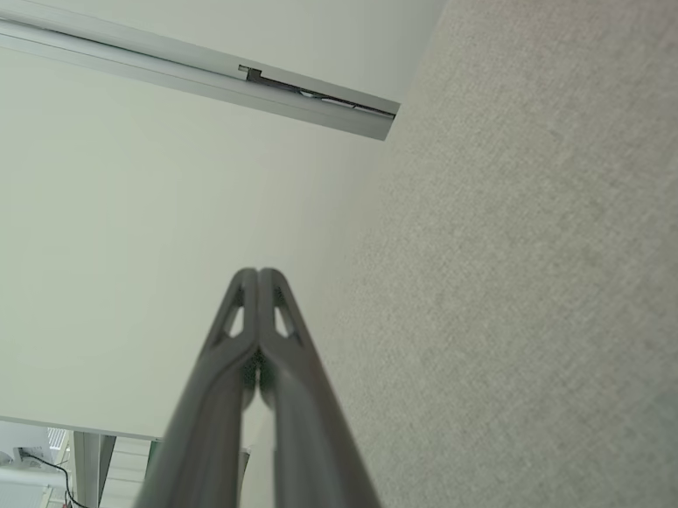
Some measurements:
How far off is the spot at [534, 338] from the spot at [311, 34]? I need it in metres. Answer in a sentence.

The distance separating the spot at [311, 34] and the spot at [534, 338] is roughly 0.558 metres.

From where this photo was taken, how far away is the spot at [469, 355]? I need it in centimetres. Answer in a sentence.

From the viewpoint of this photo, the spot at [469, 355] is 23.0 centimetres away.

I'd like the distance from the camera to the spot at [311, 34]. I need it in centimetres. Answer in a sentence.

The spot at [311, 34] lies at roughly 61.4 centimetres from the camera.

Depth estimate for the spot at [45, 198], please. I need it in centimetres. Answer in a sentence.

The spot at [45, 198] is at a depth of 68.1 centimetres.

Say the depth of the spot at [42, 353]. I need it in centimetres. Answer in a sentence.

The camera is separated from the spot at [42, 353] by 89.4 centimetres.

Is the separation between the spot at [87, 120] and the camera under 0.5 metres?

No

